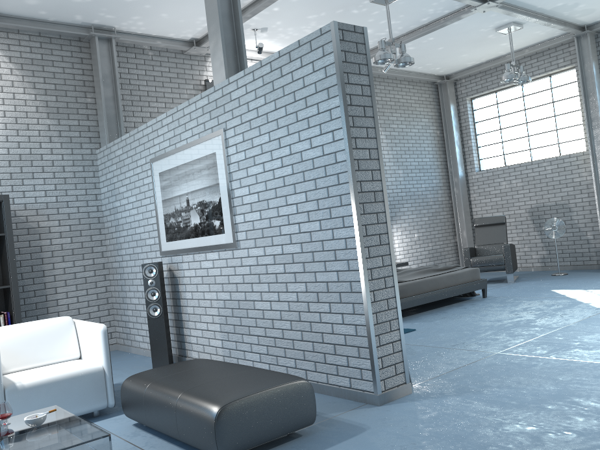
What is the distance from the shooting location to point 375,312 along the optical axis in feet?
12.2

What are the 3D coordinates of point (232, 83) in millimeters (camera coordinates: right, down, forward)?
(-550, -1160, 4715)

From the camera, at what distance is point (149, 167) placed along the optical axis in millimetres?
6082

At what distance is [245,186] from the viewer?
184 inches

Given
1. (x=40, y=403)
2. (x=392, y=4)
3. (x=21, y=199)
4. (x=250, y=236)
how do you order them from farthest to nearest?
(x=392, y=4), (x=21, y=199), (x=250, y=236), (x=40, y=403)

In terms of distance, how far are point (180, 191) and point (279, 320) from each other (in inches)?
70.8

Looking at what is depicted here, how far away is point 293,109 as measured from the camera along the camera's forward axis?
162 inches

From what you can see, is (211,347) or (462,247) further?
(462,247)

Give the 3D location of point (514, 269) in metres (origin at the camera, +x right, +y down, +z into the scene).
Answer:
(3.50, 0.73, 9.34)

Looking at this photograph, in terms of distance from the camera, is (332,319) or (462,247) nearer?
(332,319)

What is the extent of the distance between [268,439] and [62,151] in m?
5.16

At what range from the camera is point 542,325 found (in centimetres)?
560

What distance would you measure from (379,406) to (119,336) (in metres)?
4.38

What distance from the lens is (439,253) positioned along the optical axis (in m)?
11.3

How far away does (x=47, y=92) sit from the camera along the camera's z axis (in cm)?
695

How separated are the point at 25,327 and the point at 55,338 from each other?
236 mm

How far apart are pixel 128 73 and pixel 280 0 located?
2.25 metres

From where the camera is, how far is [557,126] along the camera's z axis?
1023 cm

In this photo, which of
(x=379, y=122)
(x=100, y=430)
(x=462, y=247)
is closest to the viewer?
(x=100, y=430)

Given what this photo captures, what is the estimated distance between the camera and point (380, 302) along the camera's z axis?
12.4 feet

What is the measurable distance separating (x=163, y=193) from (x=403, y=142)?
20.3 ft

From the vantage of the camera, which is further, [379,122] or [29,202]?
[379,122]

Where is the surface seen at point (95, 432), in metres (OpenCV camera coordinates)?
(-1.00, 1.01, 2.83)
